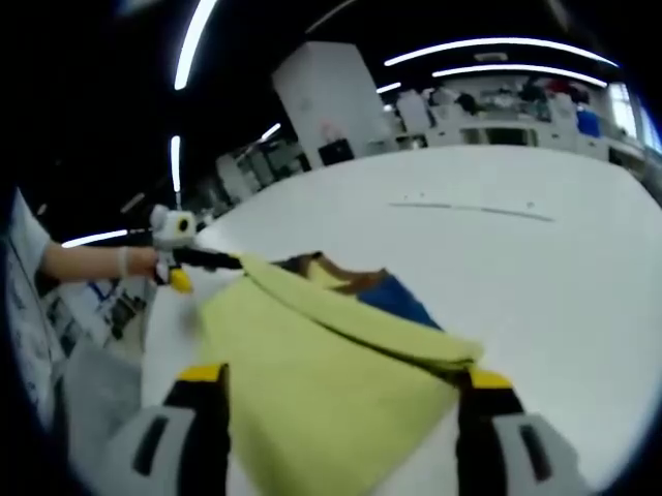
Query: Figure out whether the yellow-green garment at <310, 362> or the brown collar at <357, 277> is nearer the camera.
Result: The nearer one is the yellow-green garment.
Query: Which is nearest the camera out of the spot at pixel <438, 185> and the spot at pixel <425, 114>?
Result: The spot at pixel <438, 185>, it seems.
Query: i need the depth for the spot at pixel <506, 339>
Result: It's about 0.122 m away.
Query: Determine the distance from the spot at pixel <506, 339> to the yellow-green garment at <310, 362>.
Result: Roughly 0.159 m in a straight line.
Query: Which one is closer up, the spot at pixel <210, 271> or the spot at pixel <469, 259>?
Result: Looks like the spot at pixel <469, 259>.
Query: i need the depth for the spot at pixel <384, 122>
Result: Approximately 2.094 m.
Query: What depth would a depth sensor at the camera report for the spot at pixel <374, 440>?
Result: Approximately 0.103 m.
